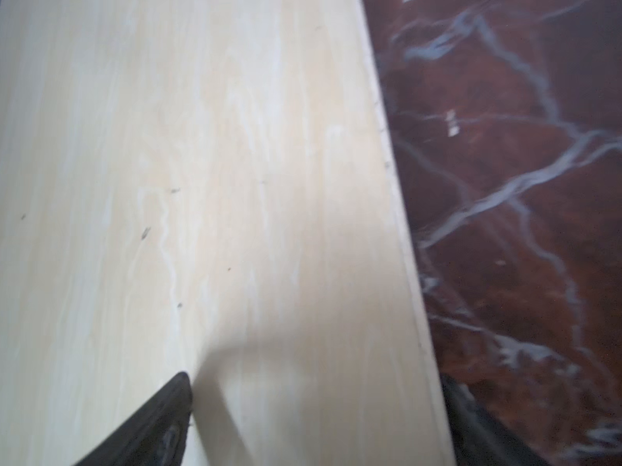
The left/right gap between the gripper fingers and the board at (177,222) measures 6 centimetres left.
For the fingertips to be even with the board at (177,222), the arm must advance 4 centimetres.
